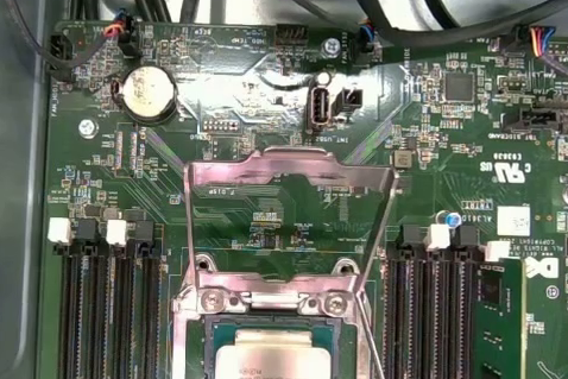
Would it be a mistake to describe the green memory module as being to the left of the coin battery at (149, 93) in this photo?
Yes.
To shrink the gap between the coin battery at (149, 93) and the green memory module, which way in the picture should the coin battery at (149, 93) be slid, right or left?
Right.
